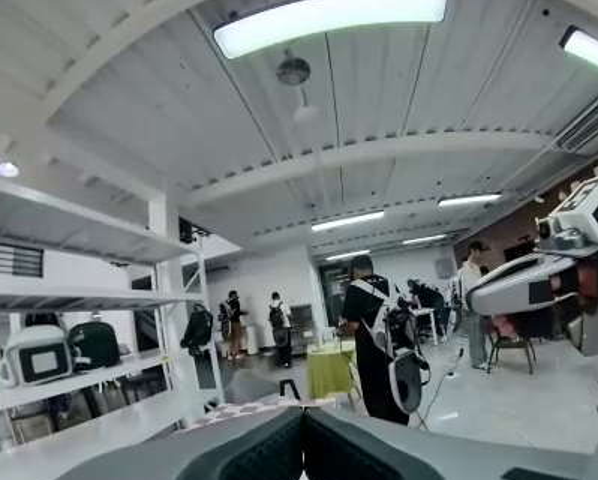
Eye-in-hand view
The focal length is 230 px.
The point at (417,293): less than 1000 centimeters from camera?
Yes.
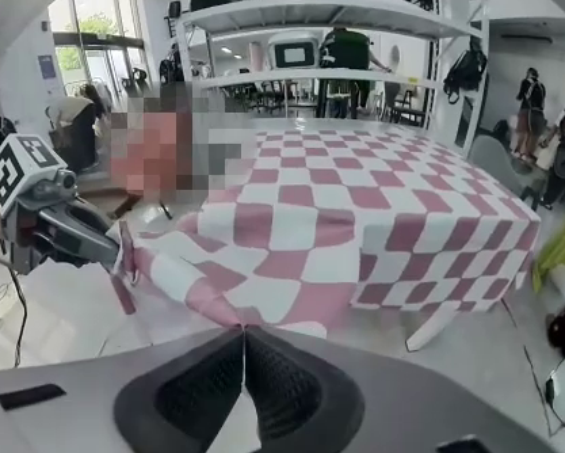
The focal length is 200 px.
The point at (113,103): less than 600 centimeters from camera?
Yes.
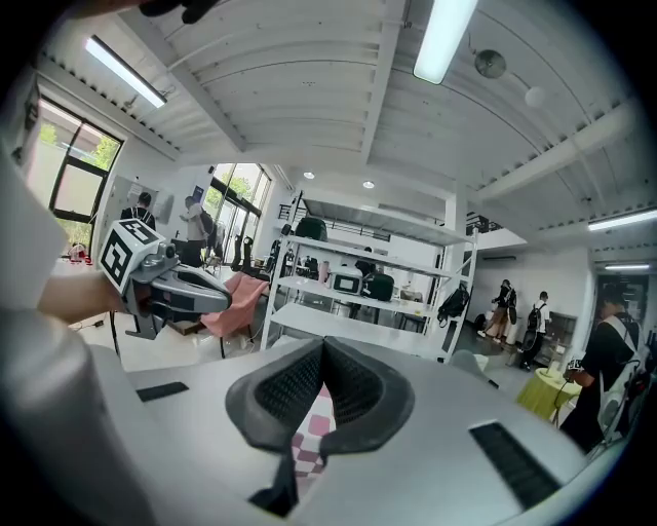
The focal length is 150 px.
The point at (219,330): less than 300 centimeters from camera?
Yes.
